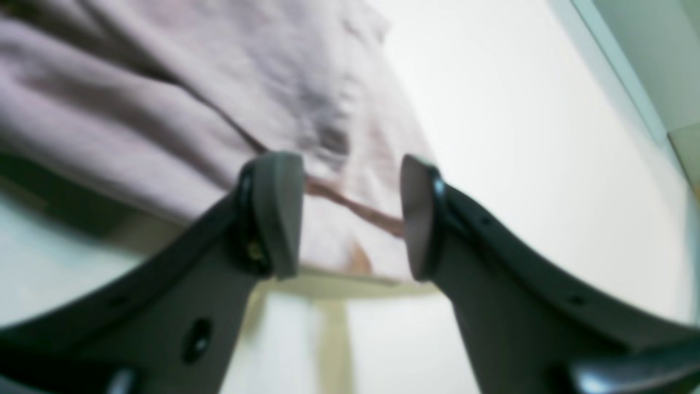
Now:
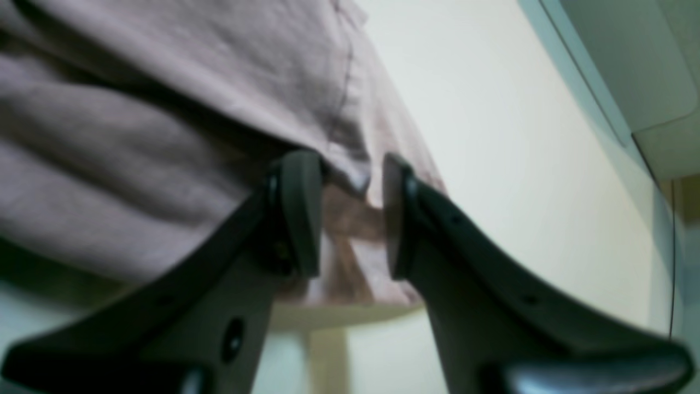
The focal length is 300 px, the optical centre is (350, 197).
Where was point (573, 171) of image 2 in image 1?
[597, 170]
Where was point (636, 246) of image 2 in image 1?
[664, 249]
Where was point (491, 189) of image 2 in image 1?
[506, 184]
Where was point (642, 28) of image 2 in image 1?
[679, 25]
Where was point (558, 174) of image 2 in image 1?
[579, 172]
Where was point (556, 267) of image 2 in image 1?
[571, 263]
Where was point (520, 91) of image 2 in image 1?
[543, 89]
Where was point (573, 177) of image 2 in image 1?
[596, 176]
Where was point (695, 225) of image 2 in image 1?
out of view
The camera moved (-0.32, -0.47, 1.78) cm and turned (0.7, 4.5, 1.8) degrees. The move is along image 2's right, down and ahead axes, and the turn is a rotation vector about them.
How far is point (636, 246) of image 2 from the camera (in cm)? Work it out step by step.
Same point in image 1: (664, 249)
Lens distortion: small
Corrected for the turn = (664, 249) rotated by (-0.7, -4.5, -1.8) degrees = (620, 240)
Disparity in x = 620 - 636 = -16 px
Pixels from centre = 620 - 350 = 270 px
Depth = (focal length * move right - pixels from centre * move ahead) / disparity = (300 * (-0.32) - 270 * 1.78) / (-16) = (-96 - 480.6) / (-16) = -576.6 / (-16) = 36.0 cm
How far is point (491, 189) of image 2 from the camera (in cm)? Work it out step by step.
Same point in image 1: (506, 184)
Lens distortion: small
Corrected for the turn = (506, 184) rotated by (-0.7, -4.5, -1.8) degrees = (477, 184)
Disparity in x = 477 - 491 = -14 px
Pixels from centre = 477 - 350 = 127 px
Depth = (focal length * move right - pixels from centre * move ahead) / disparity = (300 * (-0.32) - 127 * 1.78) / (-14) = (-96 - 226.06) / (-14) = -322.06 / (-14) = 23.0 cm
